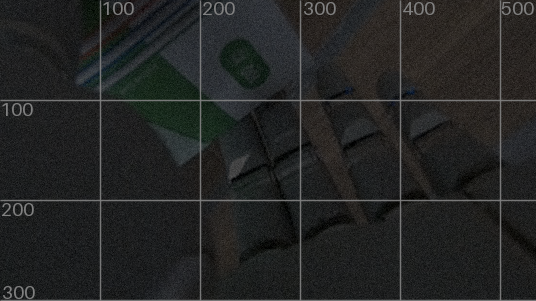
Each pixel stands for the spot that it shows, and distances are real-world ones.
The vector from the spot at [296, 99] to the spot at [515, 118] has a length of 0.248 m.
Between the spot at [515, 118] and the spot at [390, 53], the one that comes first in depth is the spot at [390, 53].
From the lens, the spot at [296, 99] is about 0.389 m away.
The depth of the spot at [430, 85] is 0.398 m.
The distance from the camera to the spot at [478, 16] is 0.340 m.
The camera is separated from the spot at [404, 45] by 0.353 m.
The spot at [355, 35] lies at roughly 0.339 m from the camera.
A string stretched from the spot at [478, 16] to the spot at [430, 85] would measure 0.075 m.
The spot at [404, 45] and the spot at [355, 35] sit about 0.046 m from each other.
